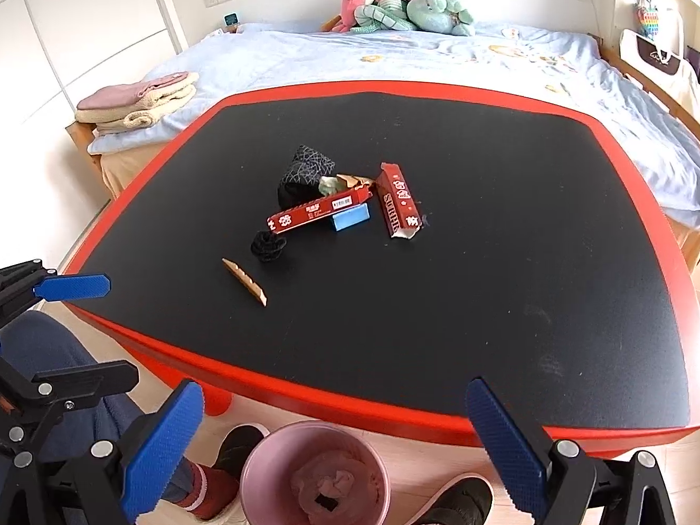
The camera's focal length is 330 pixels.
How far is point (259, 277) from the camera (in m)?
0.258
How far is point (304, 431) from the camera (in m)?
0.453
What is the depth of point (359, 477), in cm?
53.4
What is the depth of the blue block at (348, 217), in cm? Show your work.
Physical span: about 3.3 cm
Endpoints: (332, 223), (368, 211)
Span in the image = sqrt((368 - 332)^2 + (223 - 211)^2) = 38 px
Distance from the camera = focal length * physical span / span in the image = 330 * 3.3 / 38 = 28.7 cm
